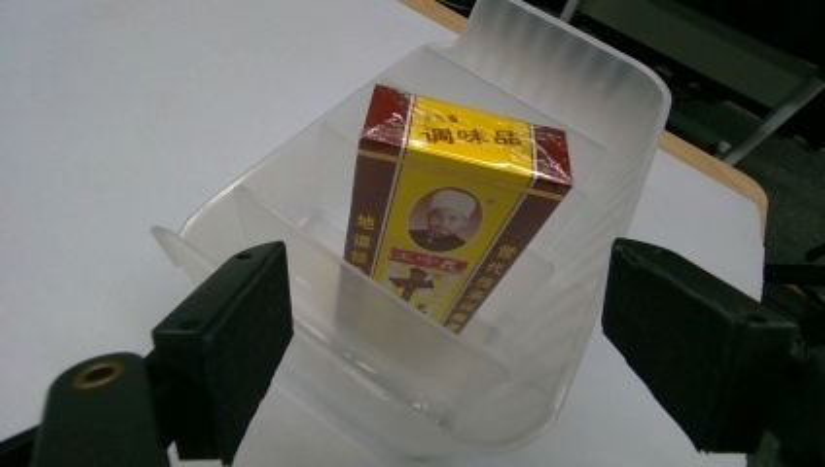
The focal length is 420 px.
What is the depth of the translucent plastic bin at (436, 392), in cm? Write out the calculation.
Real span ≈ 23.3 cm
Opposite edges: (281, 378), (668, 107)
Span in the image = √((668 - 281)² + (378 - 107)²) = 472 px
Depth = focal length · real span / span in the image = 420 · 23.3 / 472 = 20.7 cm
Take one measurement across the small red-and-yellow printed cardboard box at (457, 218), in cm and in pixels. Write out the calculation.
Real span ≈ 5.8 cm
Opposite edges: (353, 192), (532, 237)
Span in the image = √((532 - 353)² + (237 - 192)²) = 185 px
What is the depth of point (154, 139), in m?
0.25
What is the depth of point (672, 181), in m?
0.34
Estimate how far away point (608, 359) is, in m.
0.24
